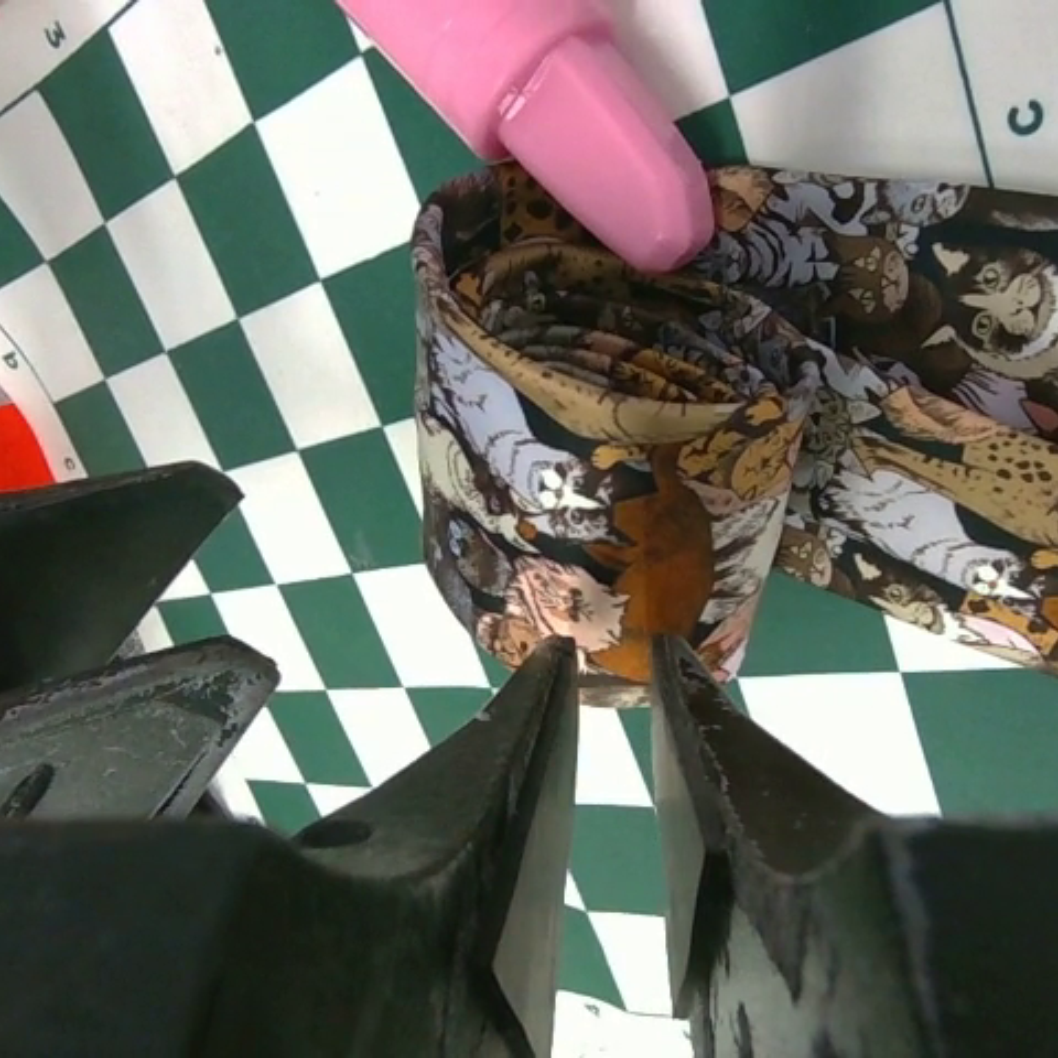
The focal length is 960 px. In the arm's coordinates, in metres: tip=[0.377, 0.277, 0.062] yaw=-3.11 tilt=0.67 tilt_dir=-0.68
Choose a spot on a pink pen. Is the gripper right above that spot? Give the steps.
Pink pen: pixel (514, 65)
Going straight down, the gripper lands at: (624, 645)
Gap right in the picture ≈ -0.030 m
Gap up in the picture ≈ 0.083 m
Picture right, in the arm's axes = (cos(yaw), sin(yaw)) = (cos(-3.11), sin(-3.11)) = (-1.000, -0.032)
Picture up, in the arm's axes = (-sin(yaw), cos(yaw)) = (0.032, -1.000)
Move = gap right × picture right + gap up × picture up = -0.030 × (-1.000, -0.032) + 0.083 × (0.032, -1.000) = (0.033, -0.082) m
New position = tip + move = (0.377, 0.277) + (0.033, -0.082) = (0.410, 0.195) m
Distance to move = √(0.033² + (-0.082)²) = 0.088 m
Lined up (within 0.02 m)? 0.088 ≥ 0.02, so no
